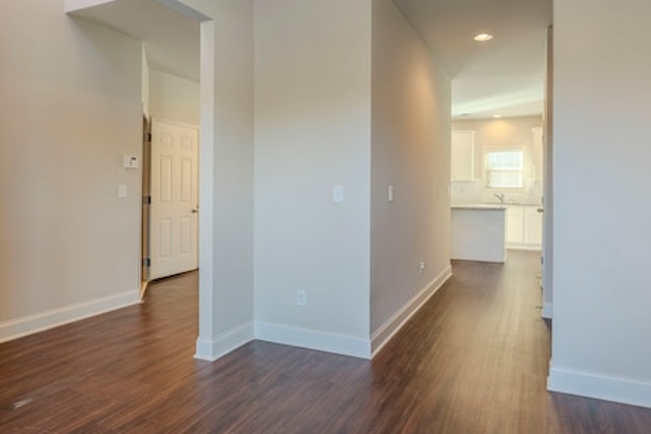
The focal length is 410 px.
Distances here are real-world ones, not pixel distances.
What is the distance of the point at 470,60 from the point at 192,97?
3.92 metres

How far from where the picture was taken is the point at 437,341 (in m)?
3.37

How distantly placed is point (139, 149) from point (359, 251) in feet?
9.42

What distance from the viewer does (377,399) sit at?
246 cm

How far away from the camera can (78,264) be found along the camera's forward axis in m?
4.01

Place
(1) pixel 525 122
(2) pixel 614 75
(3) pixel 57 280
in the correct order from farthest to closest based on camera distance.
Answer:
(1) pixel 525 122 > (3) pixel 57 280 > (2) pixel 614 75

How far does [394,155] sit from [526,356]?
186 cm

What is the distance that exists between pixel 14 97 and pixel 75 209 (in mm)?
1054

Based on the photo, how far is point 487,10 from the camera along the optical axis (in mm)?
3430

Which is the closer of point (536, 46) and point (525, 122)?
point (536, 46)

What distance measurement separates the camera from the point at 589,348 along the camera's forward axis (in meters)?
2.42

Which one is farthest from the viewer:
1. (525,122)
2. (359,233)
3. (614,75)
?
(525,122)

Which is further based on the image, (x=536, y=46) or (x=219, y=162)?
(x=536, y=46)

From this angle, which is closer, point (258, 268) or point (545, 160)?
point (258, 268)

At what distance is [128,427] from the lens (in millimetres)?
2235

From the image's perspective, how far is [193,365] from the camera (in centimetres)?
298

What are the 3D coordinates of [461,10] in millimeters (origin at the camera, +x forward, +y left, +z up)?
(3449, -1199, 1811)

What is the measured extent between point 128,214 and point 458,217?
504 cm

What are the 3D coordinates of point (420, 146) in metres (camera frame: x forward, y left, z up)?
(4.25, -1.01, 0.74)

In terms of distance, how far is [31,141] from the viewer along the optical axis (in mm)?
3584

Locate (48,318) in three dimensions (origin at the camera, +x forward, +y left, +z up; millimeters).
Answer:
(3774, 2366, -862)

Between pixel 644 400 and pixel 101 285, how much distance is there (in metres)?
4.46

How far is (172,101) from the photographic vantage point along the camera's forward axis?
578 cm
